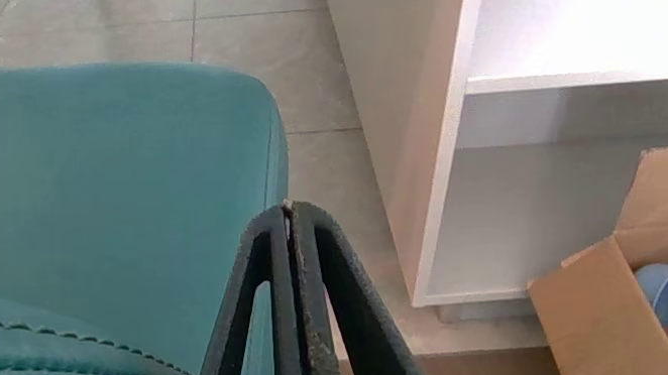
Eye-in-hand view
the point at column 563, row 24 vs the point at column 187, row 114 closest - the point at column 187, row 114
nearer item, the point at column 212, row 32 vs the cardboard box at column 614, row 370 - the cardboard box at column 614, row 370
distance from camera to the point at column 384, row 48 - 1.04 m
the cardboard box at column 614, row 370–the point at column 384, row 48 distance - 0.55 m
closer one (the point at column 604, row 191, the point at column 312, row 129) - the point at column 604, row 191
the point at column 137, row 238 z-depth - 0.32 m
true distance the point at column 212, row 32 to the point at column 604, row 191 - 1.17 m
